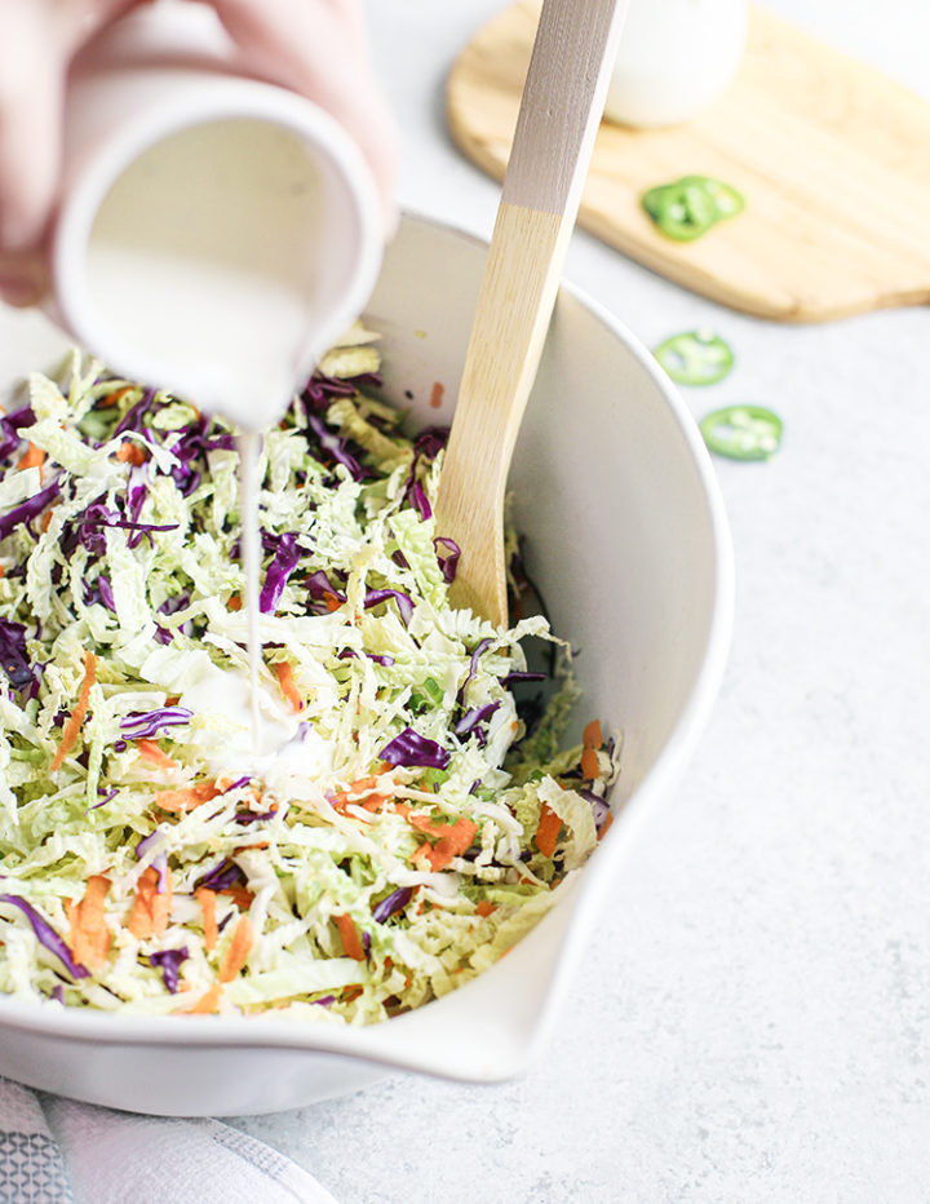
| the shredded purple cabbage at pixel (279, 574) grasp width | 7 millimetres |
| line length the shredded carrot at pixel (76, 712) to the shredded purple cabbage at pixel (279, 574) | 76 millimetres |
| the shredded purple cabbage at pixel (279, 574) camera range | 556 millimetres |
